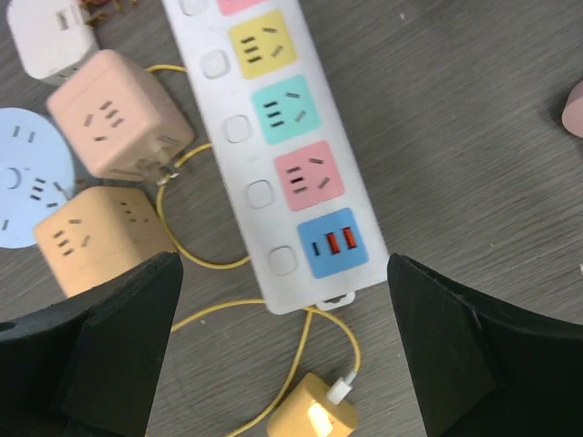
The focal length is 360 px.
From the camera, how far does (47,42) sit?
256 millimetres

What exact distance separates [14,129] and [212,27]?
0.160 meters

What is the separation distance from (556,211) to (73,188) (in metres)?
0.314

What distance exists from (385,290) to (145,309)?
0.166 metres

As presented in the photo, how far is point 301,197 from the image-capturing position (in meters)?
0.210

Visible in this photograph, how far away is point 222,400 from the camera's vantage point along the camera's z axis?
26.1 cm

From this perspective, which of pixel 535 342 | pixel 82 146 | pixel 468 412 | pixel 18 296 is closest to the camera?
pixel 535 342

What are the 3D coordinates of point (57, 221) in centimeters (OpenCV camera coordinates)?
(-14.2, 0.1, 21.4)

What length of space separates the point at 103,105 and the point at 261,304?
16.1cm

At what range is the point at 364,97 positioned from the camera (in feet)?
0.767

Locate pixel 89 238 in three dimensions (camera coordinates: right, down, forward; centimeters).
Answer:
(-12.0, 1.1, 21.0)

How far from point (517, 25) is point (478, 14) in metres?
0.024

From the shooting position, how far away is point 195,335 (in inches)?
10.36

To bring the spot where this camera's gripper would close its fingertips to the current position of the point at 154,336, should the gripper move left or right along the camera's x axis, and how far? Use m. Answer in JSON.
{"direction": "left", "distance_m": 0.043}

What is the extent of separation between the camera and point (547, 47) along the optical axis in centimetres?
21.4

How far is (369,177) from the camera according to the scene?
0.773 ft

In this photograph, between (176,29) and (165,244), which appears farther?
(165,244)

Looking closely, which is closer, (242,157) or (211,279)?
(242,157)

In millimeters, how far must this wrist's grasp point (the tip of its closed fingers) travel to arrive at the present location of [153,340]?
57

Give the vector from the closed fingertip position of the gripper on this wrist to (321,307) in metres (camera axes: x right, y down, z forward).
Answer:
(0.022, 0.038, 0.084)

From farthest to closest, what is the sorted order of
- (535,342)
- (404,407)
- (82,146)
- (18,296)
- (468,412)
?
(18,296), (404,407), (82,146), (468,412), (535,342)

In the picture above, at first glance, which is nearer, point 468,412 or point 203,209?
point 468,412

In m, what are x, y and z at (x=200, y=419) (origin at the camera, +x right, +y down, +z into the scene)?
(-0.068, 0.149, 0.265)

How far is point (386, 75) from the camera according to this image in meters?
0.231

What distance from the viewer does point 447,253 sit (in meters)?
0.229

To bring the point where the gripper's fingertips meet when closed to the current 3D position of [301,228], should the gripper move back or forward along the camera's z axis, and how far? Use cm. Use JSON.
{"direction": "forward", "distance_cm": 6.1}

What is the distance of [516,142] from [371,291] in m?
0.130
